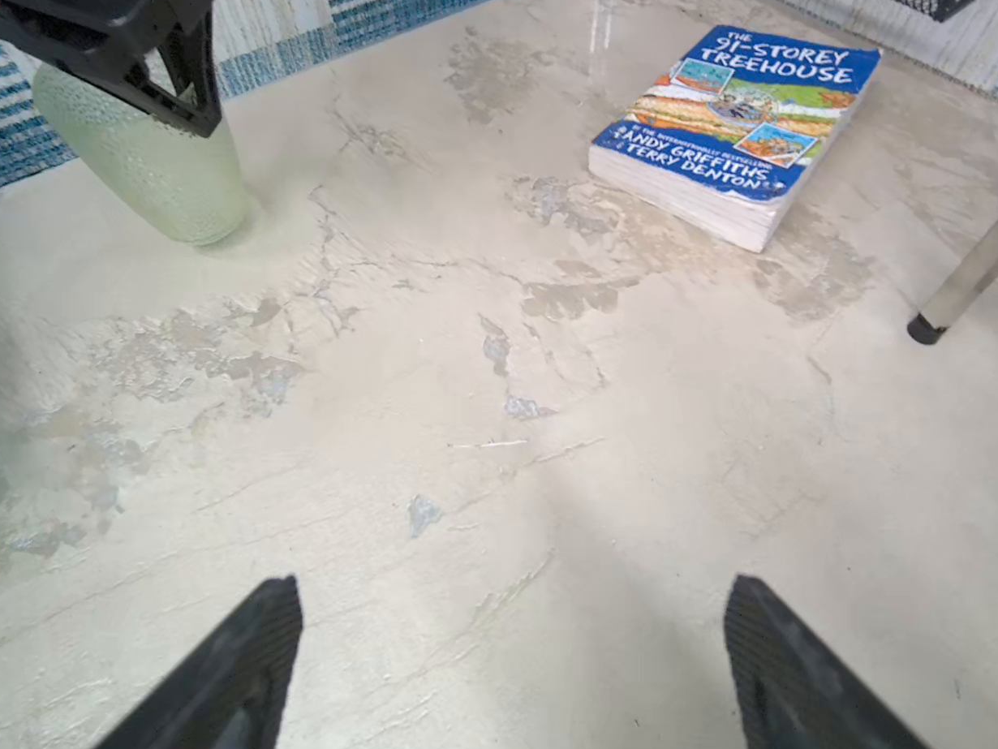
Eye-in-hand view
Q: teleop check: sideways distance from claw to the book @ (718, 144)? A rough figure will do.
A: 6 in to the right
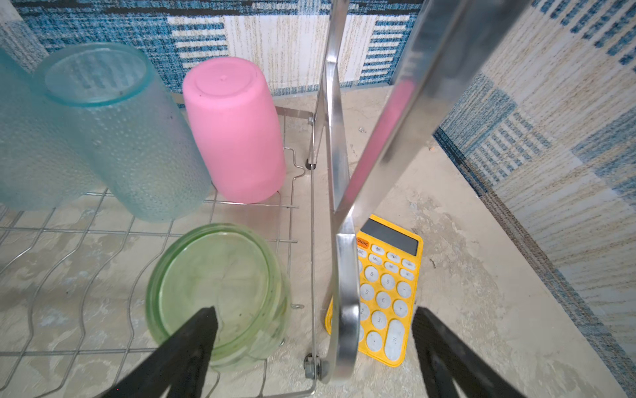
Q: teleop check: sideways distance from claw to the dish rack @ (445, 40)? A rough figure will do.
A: 1 in to the right
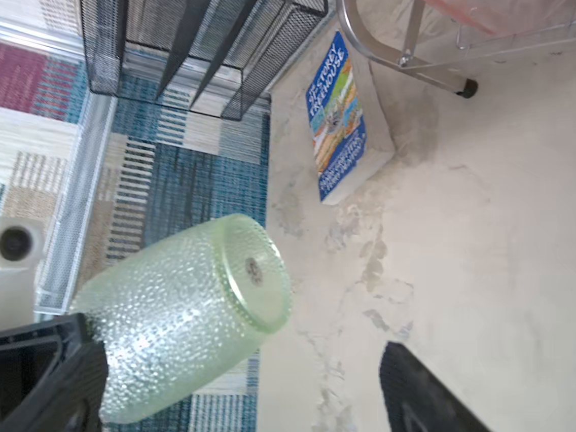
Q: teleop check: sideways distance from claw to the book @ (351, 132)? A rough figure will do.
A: 6 in to the right
